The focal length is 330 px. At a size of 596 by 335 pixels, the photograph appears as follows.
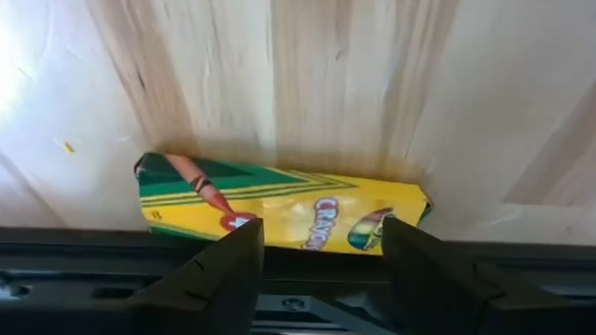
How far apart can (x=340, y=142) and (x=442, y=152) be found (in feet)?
0.11

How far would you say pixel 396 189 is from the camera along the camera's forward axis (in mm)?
115

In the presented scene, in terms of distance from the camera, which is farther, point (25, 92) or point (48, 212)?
point (48, 212)

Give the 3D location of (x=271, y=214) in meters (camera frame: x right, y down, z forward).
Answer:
(-0.009, 0.016, 0.115)

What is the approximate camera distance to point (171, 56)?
8.5 centimetres

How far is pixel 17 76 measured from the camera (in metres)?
0.09

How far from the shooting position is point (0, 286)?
139 millimetres

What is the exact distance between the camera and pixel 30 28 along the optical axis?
80 mm

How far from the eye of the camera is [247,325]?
3.35 inches

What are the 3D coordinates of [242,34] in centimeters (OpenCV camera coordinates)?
(-1.4, -3.3, 8.1)

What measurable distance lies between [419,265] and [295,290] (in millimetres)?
67

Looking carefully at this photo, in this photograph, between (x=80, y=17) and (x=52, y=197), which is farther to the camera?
(x=52, y=197)

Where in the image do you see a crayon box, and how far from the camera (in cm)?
(284, 206), 11.3 cm

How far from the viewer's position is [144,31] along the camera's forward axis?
0.265 ft

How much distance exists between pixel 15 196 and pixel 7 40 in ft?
0.25

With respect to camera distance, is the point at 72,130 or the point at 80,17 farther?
the point at 72,130

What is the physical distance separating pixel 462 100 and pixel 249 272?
0.08 meters

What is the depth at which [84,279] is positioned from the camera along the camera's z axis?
131 mm
